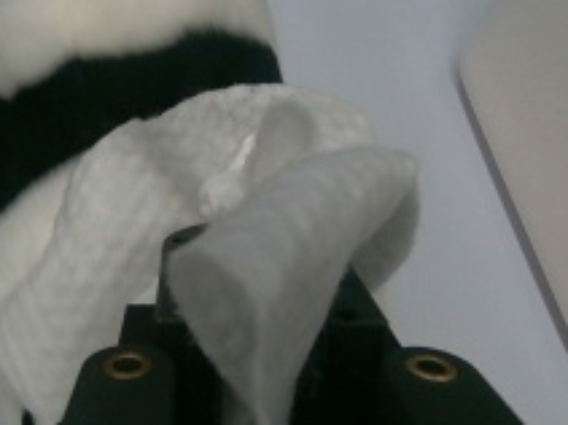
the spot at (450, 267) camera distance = 291 mm
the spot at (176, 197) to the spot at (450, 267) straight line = 221 mm
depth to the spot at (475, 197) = 315 mm
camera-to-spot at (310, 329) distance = 80 mm
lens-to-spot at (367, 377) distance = 77 mm
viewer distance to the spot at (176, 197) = 94 mm
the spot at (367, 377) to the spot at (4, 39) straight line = 118 mm
